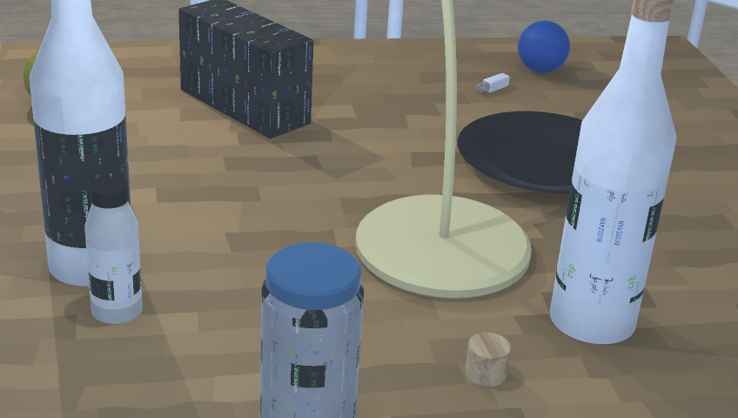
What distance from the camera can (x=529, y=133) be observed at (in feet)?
4.305

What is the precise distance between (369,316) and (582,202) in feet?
0.691

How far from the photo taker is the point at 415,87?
1.421 meters

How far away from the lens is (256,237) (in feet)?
3.611

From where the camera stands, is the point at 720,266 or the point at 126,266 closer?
the point at 126,266

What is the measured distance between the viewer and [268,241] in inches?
43.12

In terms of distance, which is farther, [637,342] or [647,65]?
[637,342]

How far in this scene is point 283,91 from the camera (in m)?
1.263

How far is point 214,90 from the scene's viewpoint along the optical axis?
132.4cm

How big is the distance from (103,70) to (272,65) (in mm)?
326

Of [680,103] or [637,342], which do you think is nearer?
[637,342]

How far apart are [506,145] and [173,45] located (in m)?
0.477

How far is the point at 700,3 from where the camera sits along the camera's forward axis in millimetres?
2718

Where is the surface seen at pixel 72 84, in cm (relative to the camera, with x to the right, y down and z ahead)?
(-23.8, -10.0, 92.0)

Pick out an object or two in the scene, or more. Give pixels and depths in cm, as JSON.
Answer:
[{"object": "box", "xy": [246, 66], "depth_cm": 126.5}, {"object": "jar", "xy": [311, 333], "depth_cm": 77.8}, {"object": "plate", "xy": [524, 149], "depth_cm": 128.4}, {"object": "ball", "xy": [544, 46], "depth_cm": 143.8}]

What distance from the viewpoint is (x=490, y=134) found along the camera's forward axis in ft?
4.250

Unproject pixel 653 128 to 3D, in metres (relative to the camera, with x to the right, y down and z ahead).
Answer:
(0.221, -0.062, 0.890)

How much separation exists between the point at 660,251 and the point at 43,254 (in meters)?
0.587
